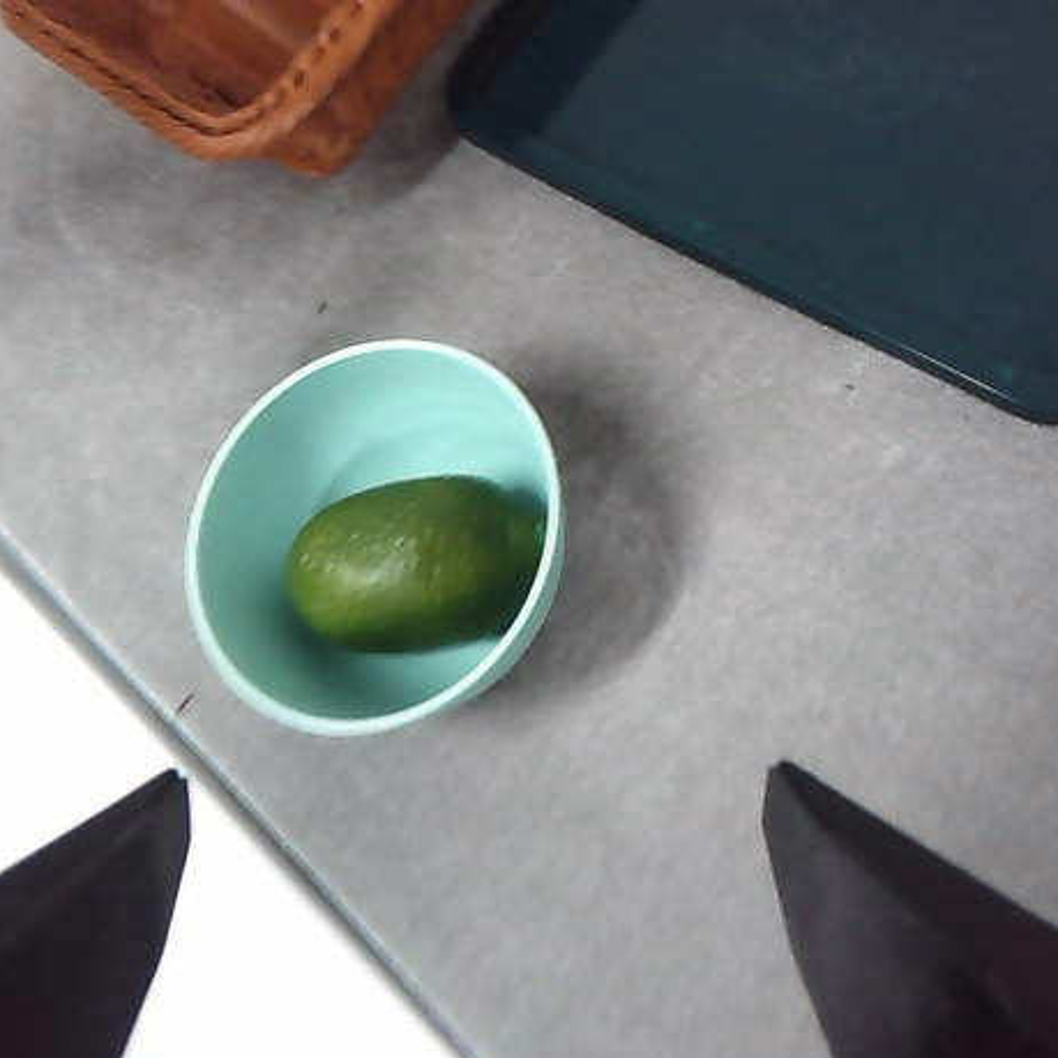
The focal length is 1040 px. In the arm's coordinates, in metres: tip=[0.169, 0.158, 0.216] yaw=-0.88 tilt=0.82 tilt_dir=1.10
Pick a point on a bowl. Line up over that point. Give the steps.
Bowl: at (346, 425)
Going straight down, the gripper lands at: (746, 889)
Offset right in the image ≈ -0.113 m
Offset up in the image ≈ 0.147 m
Image right, in the arm's axes = (cos(yaw), sin(yaw)) = (cos(-0.88), sin(-0.88)) = (0.637, -0.771)
Image up, in the arm's axes = (-sin(yaw), cos(yaw)) = (0.771, 0.637)
Move = offset right × image right + offset up × image up = -0.113 × (0.637, -0.771) + 0.147 × (0.771, 0.637) = (0.041, 0.181) m
Goal = tip + move = (0.169, 0.158) + (0.041, 0.181) = (0.210, 0.339) m
Distance to move = √(0.041² + 0.181²) = 0.186 m
Lined up before the move (within 0.02 m)? 0.186 ≥ 0.02, so no
